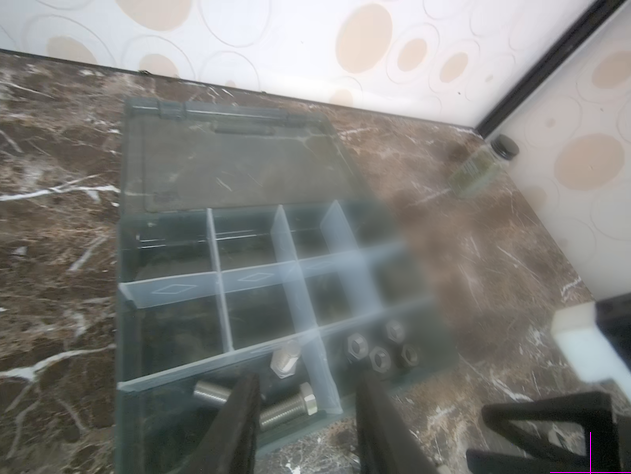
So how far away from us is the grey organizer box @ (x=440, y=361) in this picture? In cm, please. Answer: 29.0 cm
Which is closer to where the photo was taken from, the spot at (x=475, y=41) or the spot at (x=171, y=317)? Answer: the spot at (x=171, y=317)
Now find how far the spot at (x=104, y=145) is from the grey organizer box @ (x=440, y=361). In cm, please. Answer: 45.0 cm
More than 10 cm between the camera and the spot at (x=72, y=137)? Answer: yes
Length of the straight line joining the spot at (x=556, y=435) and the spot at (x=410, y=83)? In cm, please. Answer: 58.5 cm
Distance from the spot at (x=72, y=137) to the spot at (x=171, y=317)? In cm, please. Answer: 24.1 cm
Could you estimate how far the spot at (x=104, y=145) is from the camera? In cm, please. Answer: 31.0 cm
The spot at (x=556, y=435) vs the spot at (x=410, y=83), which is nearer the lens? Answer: the spot at (x=556, y=435)
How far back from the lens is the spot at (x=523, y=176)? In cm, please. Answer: 65.9 cm
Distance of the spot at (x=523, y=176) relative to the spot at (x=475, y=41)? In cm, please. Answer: 31.8 cm
